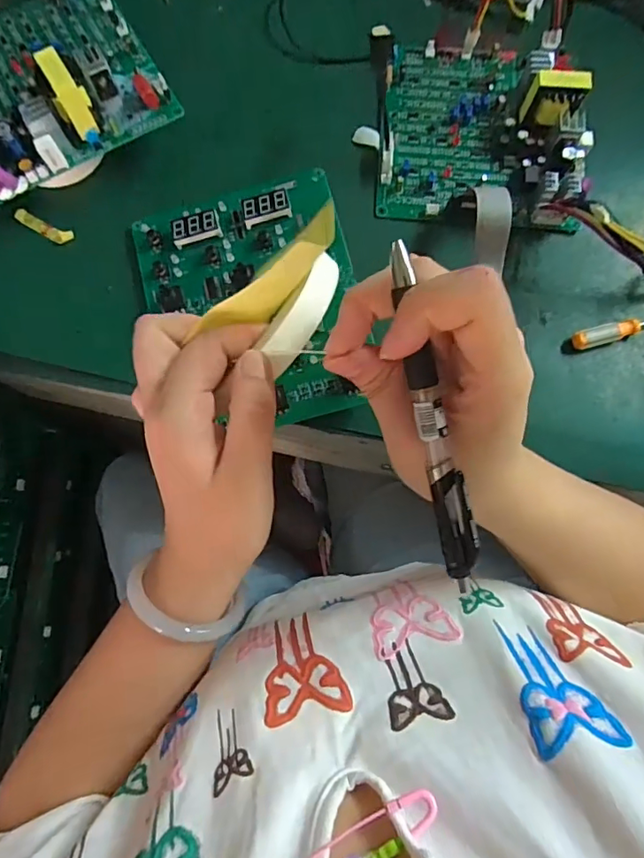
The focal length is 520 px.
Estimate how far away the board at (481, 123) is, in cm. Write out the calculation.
Opposite edges: (373, 133), (592, 133)
Real span across the view: about 18.8 cm
Apparent span = 592 - 373 = 219 px
Depth = focal length * real span / apparent span = 520 * 18.8 / 219 = 44.6 cm
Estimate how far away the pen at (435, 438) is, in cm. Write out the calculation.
Opposite edges: (397, 240), (468, 587)
Real span across the view: about 14.0 cm
Apparent span = sqrt((468 - 397)^2 + (587 - 240)^2) = 354 px
Depth = focal length * real span / apparent span = 520 * 14.0 / 354 = 20.6 cm
